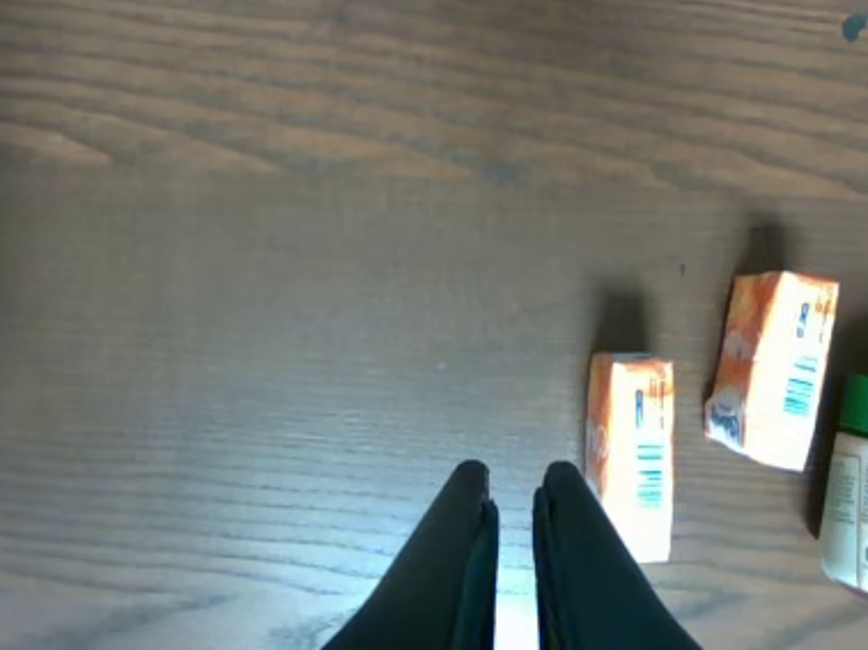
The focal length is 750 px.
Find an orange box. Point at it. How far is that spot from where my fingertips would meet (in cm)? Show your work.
Where the fingertips would meet: at (500, 501), depth: about 9.5 cm
Orange box: at (761, 412), depth: about 28.6 cm
Ahead = object depth - fingertip depth = 28.6 - 9.5 = 19.1 cm
Right of the fingertips: about 9.8 cm
Down from the fingertips: about 3.4 cm
Total distance = sqrt(ahead^2 + right^2 + down^2) = sqrt(19.1^2 + 9.8^2 + 3.4^2) = 21.7 cm
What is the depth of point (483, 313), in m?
0.33
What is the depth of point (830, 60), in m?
0.36
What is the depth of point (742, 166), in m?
0.35
